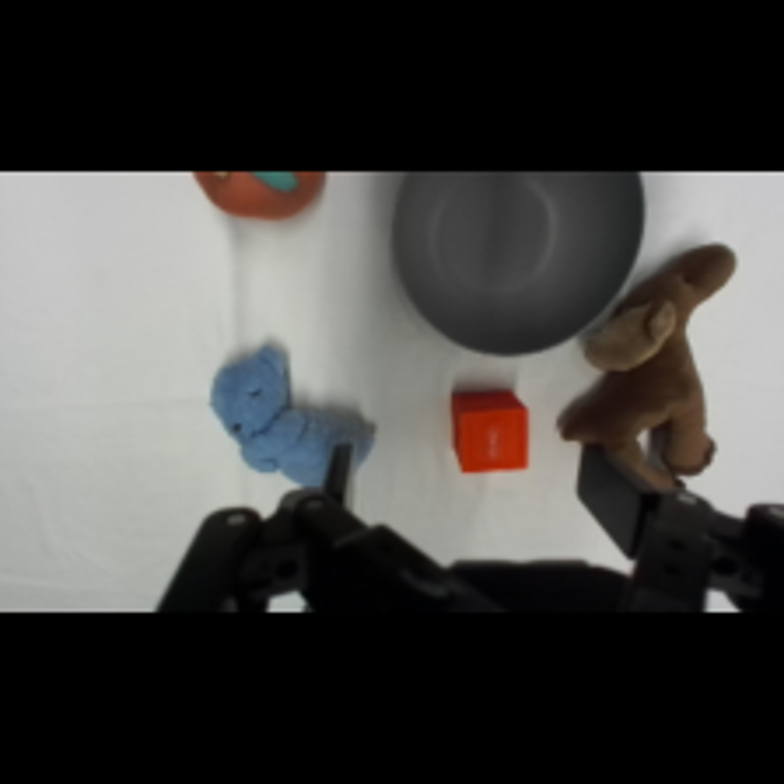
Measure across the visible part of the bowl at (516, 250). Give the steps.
Real size ≈ 17.1 cm
Edge pixels: (397, 264), (631, 264)
Size in the image = 631 − 397 = 234 px
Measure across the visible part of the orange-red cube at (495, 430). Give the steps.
Real size ≈ 6.2 cm
Edge pixels: (453, 430), (526, 430)
Size in the image = 526 − 453 = 73 px
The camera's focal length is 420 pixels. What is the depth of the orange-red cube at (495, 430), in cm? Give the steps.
Depth = focal length × real size / size in the image = 420 × 6.2 / 73 = 35.7 cm
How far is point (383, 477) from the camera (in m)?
0.427
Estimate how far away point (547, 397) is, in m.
0.399
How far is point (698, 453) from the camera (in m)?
0.360
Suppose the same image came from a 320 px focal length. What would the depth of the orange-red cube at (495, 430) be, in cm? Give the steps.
Depth = focal length × real size / size in the image = 320 × 6.2 / 73 = 27.2 cm
